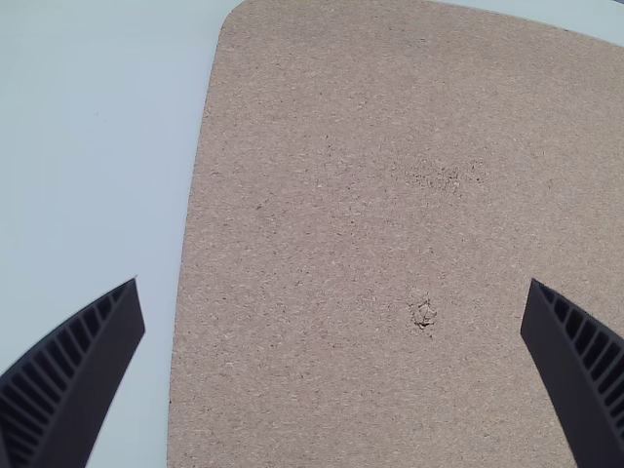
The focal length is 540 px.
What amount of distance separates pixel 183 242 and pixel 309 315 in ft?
0.237

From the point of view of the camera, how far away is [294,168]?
0.884ft

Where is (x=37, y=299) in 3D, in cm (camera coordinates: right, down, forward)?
(-16.3, 3.1, 25.0)

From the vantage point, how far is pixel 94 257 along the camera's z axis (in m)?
0.257

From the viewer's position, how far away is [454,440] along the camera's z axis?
245 millimetres

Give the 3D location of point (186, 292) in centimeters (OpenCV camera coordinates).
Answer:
(-7.3, 2.4, 25.4)

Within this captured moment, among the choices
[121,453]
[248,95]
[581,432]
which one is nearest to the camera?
[581,432]

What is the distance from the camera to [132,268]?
25.7 centimetres

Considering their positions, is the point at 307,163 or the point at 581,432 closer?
the point at 581,432

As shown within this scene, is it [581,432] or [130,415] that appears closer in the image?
[581,432]

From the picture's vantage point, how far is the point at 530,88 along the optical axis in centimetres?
28.8

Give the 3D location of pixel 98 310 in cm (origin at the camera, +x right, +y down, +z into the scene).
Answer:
(-5.3, 1.5, 10.9)

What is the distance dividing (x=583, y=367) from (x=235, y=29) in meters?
0.265

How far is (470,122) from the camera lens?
0.280m

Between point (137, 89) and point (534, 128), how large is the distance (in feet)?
0.745

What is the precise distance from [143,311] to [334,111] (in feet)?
0.469

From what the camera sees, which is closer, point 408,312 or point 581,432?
point 581,432

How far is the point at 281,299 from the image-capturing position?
0.838 ft

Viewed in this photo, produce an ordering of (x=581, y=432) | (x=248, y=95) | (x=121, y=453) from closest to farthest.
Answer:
(x=581, y=432) < (x=121, y=453) < (x=248, y=95)

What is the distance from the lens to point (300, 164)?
270 millimetres

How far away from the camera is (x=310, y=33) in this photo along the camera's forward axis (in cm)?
28.7

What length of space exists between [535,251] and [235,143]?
0.167 m

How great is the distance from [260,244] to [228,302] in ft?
0.107
